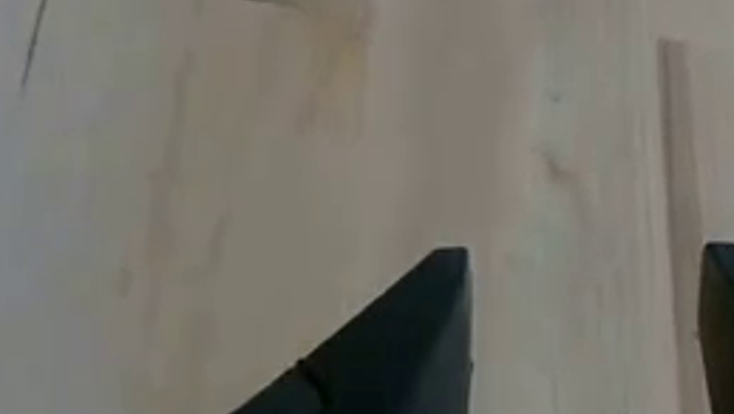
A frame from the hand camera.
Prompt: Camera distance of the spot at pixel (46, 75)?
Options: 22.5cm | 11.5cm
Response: 22.5cm

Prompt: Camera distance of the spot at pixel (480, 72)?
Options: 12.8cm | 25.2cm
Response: 25.2cm

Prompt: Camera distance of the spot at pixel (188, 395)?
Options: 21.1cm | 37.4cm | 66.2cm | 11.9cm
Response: 21.1cm

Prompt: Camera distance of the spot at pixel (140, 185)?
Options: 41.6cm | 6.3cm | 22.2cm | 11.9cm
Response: 22.2cm

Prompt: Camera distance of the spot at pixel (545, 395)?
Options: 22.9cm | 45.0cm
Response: 22.9cm

